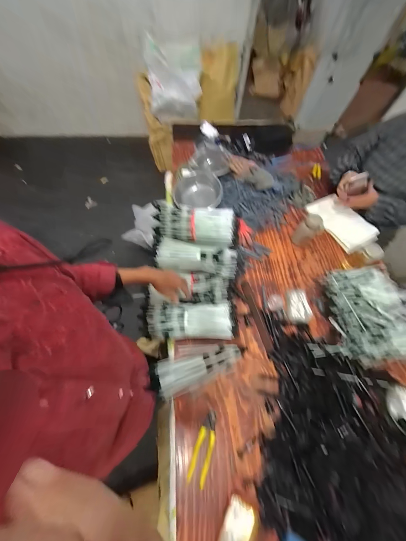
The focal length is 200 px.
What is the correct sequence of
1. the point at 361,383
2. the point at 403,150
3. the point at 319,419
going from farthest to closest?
the point at 403,150, the point at 361,383, the point at 319,419

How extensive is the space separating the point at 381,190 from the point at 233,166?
0.712 m

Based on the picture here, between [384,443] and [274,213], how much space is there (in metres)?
0.921

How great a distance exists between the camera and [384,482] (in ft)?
1.838

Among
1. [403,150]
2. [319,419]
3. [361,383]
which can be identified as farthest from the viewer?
[403,150]

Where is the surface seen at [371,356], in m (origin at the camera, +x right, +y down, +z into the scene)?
(0.544, 0.277, 0.653)

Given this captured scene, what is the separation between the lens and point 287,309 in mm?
769

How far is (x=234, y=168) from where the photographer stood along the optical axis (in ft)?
3.350

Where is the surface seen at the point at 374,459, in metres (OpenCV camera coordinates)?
(0.478, 0.527, 0.564)

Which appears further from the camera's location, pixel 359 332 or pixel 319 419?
pixel 359 332

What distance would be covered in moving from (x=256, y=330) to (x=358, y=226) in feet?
2.562

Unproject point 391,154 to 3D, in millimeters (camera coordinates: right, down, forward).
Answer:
(855, -524, 917)

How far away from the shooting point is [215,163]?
1.078m

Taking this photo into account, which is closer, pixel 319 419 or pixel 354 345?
pixel 319 419

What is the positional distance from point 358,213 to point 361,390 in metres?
0.796

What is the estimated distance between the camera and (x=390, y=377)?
0.692 metres

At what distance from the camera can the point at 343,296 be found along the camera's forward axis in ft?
2.255

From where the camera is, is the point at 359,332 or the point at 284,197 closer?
the point at 359,332

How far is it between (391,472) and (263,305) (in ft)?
1.856

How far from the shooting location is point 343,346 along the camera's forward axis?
688 mm

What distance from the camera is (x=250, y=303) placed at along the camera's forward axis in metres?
0.759

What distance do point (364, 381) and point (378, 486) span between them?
0.843ft

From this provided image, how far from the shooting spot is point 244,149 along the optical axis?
4.049 ft
